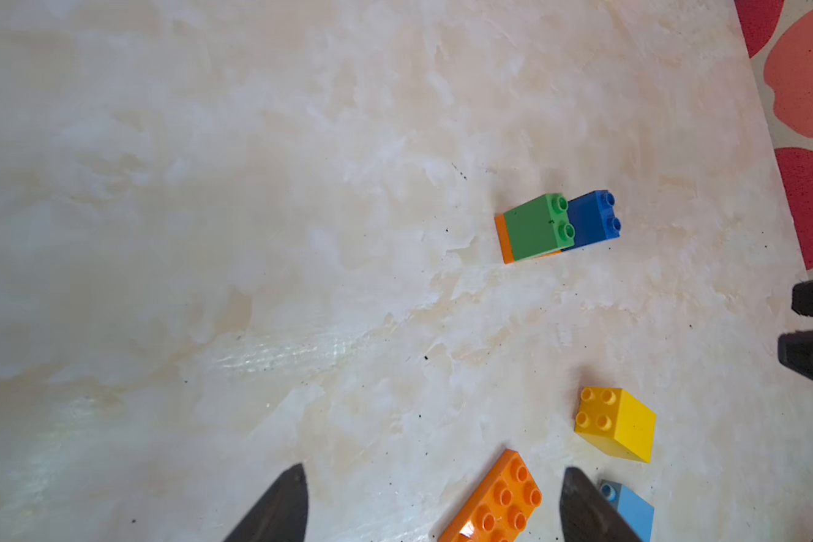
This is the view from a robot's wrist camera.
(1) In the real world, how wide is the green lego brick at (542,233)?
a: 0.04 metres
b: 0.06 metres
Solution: a
